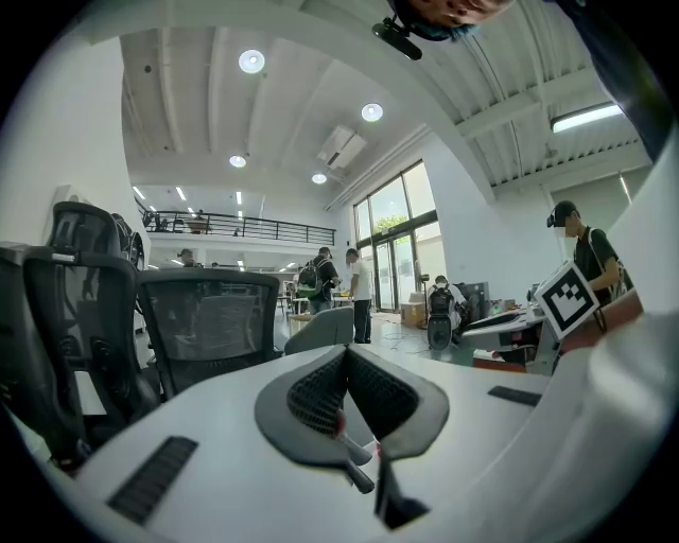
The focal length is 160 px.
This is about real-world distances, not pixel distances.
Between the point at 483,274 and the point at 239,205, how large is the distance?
8.013 meters

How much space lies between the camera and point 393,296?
460.2cm

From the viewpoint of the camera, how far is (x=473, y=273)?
273.8 cm

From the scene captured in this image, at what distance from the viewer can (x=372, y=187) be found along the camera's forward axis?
5027 mm

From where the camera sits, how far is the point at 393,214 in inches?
184.60

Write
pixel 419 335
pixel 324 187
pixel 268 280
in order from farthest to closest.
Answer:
pixel 324 187, pixel 419 335, pixel 268 280

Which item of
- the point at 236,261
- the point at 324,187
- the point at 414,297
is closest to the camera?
the point at 414,297

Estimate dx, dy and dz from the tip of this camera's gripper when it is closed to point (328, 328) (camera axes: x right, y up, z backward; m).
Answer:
(-0.070, -0.235, -0.632)

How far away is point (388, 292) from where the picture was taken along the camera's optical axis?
4.744 metres

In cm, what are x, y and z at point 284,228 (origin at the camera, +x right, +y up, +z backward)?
(-201.3, 142.0, -545.9)

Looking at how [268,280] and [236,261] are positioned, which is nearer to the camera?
[268,280]

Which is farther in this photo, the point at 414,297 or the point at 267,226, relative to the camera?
the point at 267,226

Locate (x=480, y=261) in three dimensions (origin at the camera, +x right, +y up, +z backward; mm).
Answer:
(2779, 137, -2634)

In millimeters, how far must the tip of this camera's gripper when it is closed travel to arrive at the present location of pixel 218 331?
568

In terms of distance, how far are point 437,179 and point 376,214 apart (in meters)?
2.317

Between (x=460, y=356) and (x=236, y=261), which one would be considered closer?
(x=460, y=356)

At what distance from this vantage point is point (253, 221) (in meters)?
4.987

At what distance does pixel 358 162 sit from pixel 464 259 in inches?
173.81

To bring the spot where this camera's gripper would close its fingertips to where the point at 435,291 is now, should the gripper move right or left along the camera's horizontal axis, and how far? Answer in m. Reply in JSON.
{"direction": "right", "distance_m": 1.290}

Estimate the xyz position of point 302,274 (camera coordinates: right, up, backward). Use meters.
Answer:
(-0.525, -0.080, -2.154)

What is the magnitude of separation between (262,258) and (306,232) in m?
1.830

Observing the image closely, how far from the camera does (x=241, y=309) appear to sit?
0.487 meters

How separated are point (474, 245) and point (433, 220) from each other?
125.3cm

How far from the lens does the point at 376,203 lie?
17.296 ft

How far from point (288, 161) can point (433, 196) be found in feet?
15.241

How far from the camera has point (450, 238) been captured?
10.348ft

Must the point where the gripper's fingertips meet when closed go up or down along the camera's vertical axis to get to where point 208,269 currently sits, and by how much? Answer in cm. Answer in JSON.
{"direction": "up", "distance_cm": 4.9}
